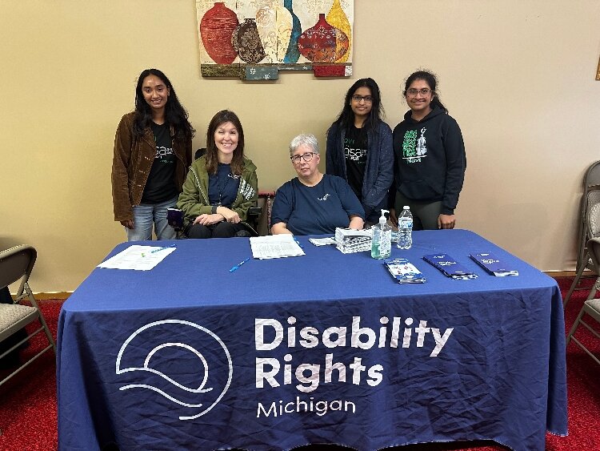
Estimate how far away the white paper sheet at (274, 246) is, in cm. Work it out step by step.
Opposite edges: (251, 249), (299, 245)
True span across the view ≈ 23.1 cm
Apparent span = √((299 − 251)² + (249 − 245)²) = 48 px
Focal length ≈ 380 px
Depth = focal length × true span / apparent span = 380 × 23.1 / 48 = 182.9 cm
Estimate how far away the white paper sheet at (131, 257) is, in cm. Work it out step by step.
Opposite edges: (97, 267), (175, 247)
True span across the view ≈ 36.3 cm
Apparent span = √((175 − 97)² + (267 − 247)²) = 81 px
Depth = focal length × true span / apparent span = 380 × 36.3 / 81 = 170.3 cm
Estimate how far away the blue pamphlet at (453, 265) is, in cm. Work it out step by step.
Opposite edges: (422, 257), (477, 277)
True span across the view ≈ 23.5 cm
Apparent span = √((477 − 422)² + (277 − 257)²) = 59 px
Depth = focal length × true span / apparent span = 380 × 23.5 / 59 = 151.4 cm
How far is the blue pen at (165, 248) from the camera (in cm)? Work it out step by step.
Opposite edges: (150, 252), (176, 244)
True span across the view ≈ 12.8 cm
Apparent span = √((176 − 150)² + (252 − 244)²) = 27 px
Depth = focal length × true span / apparent span = 380 × 12.8 / 27 = 180.1 cm
